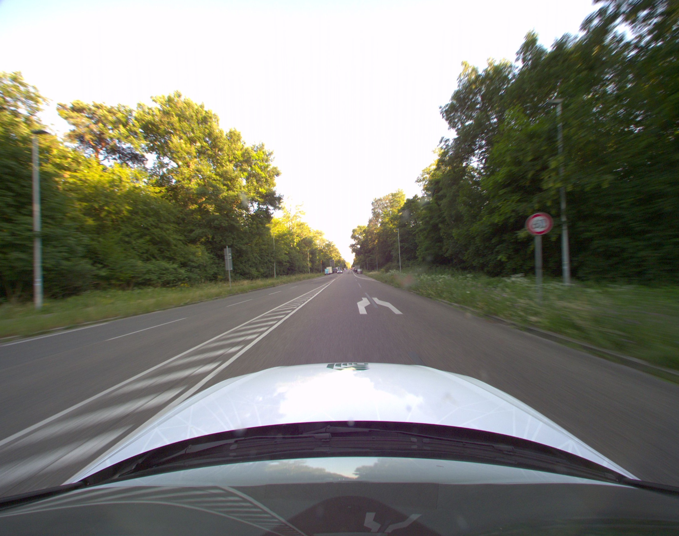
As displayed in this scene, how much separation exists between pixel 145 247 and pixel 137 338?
20366 millimetres

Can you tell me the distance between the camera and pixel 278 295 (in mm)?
18251

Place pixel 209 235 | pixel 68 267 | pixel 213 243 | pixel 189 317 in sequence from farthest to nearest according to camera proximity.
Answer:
pixel 213 243
pixel 209 235
pixel 68 267
pixel 189 317

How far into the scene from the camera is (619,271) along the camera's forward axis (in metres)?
10.1

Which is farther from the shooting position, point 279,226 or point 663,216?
point 279,226

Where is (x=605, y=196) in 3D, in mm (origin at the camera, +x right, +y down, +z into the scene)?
(10979, -2907, 10673)

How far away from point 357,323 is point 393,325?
40.3 inches

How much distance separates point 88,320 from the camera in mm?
10085

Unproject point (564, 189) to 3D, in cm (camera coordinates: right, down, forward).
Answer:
(868, -300, 1004)

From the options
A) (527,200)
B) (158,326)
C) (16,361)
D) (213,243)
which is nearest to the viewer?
(16,361)

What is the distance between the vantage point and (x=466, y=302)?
10054 mm

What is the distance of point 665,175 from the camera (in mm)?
9474

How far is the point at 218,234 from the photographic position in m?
28.4

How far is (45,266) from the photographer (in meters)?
12.4

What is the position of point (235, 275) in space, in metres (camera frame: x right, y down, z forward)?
(-14.35, 1.13, 33.60)

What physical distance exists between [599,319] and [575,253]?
11.0 meters

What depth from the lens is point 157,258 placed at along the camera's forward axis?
22616mm

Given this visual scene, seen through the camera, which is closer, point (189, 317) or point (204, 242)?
point (189, 317)

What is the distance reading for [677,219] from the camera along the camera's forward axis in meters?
8.37

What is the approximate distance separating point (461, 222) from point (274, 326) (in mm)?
21961

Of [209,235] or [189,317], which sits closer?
[189,317]

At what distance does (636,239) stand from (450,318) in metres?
8.38

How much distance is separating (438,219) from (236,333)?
84.5ft
